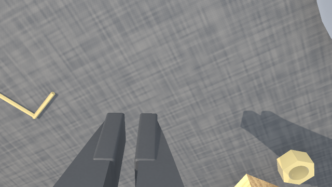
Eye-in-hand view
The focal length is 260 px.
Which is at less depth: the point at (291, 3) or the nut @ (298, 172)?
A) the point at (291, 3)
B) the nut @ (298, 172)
A
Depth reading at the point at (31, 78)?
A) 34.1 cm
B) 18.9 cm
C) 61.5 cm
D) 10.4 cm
B
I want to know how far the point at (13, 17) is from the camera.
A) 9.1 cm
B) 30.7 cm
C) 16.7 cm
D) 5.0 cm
C
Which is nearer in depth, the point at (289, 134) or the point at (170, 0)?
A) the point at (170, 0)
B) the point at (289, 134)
A
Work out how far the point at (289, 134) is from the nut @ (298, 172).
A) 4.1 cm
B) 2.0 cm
A
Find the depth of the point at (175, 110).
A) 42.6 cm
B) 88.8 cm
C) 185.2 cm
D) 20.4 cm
D
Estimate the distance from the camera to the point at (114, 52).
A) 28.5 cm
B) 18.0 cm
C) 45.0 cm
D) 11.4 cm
B
